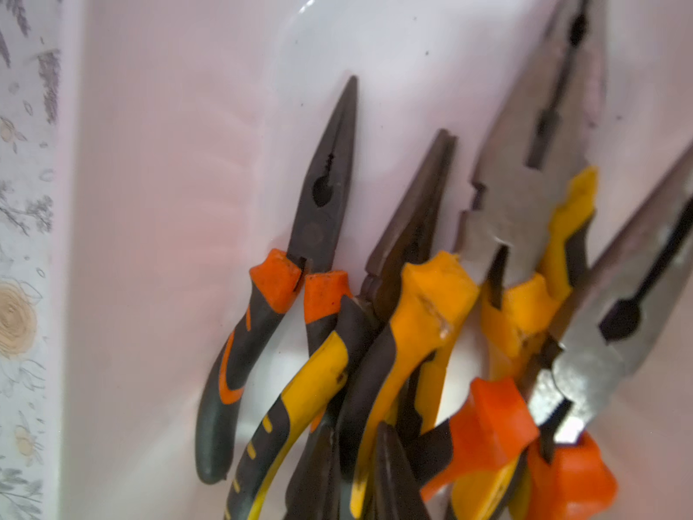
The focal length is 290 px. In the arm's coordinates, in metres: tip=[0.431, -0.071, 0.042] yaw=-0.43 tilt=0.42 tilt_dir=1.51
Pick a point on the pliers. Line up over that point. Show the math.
Pliers: pixel (293, 269)
Where the gripper would land: (366, 434)
Gap right in the image ≈ -0.028 m
Gap up in the image ≈ 0.050 m
Image right, in the arm's axes = (cos(yaw), sin(yaw)) = (cos(-0.43), sin(-0.43)) = (0.909, -0.417)
Image up, in the arm's axes = (-sin(yaw), cos(yaw)) = (0.417, 0.909)
Move = gap right × image right + gap up × image up = -0.028 × (0.909, -0.417) + 0.050 × (0.417, 0.909) = (-0.005, 0.057) m
Target = tip + move = (0.431, -0.071) + (-0.005, 0.057) = (0.426, -0.014) m
Distance to move = √((-0.005)² + 0.057²) = 0.057 m
Lined up before the move (within 0.02 m)? 0.057 ≥ 0.02, so no
